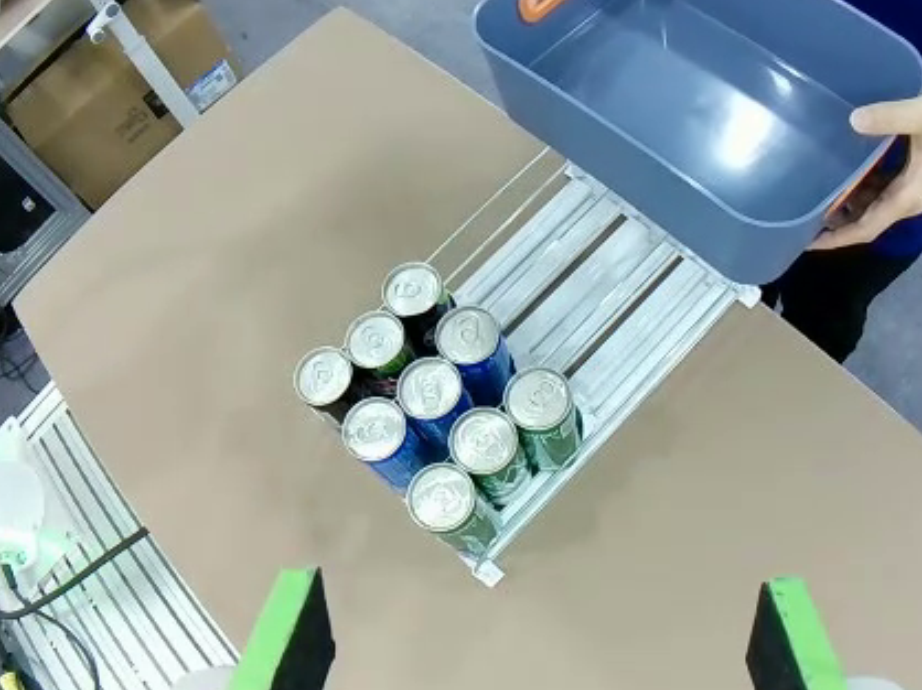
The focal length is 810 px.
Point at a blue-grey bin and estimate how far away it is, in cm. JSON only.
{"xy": [684, 67], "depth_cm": 59.9}
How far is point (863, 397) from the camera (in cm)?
70.9
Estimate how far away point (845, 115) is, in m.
0.548
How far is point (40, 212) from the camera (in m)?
1.792
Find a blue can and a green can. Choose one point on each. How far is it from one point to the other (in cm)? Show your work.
Blue can: pixel (468, 331), depth ~ 63.1 cm
Green can: pixel (541, 406), depth ~ 60.1 cm
Difference across the image ~ 8.1 cm
Depth difference = 63.1 - 60.1 = 3.0 cm
Straight-line distance = sqrt(difference across the image**2 + depth difference**2) = sqrt(8.1**2 + 3.0**2) = 8.6 cm
